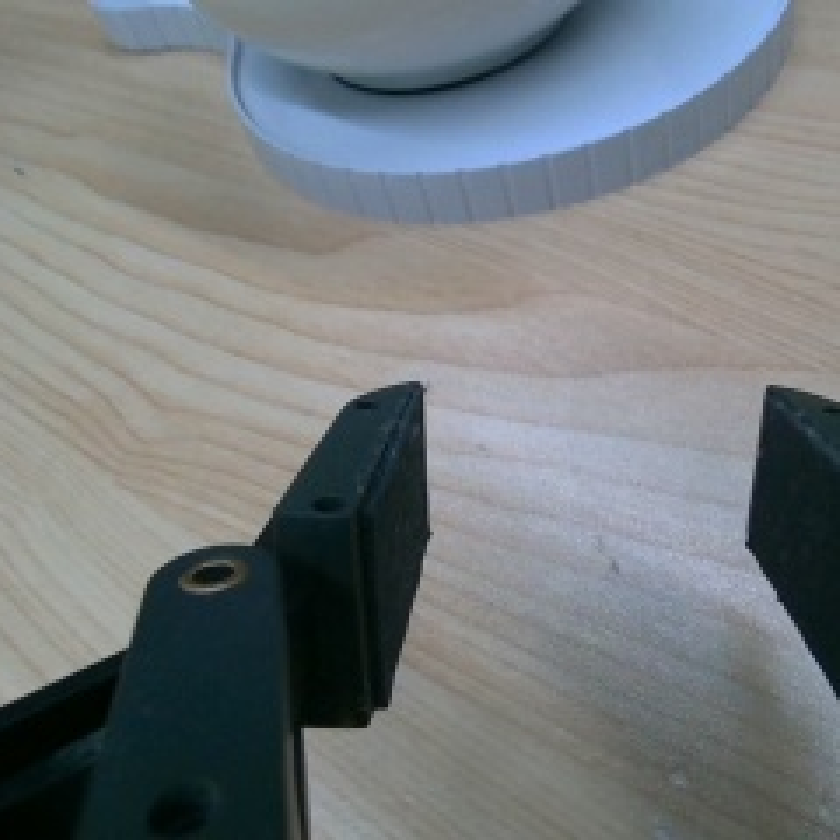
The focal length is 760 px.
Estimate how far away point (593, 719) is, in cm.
11.6
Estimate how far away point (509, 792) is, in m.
0.11
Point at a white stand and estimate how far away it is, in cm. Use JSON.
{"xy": [512, 145], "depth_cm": 18.0}
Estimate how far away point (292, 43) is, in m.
0.18
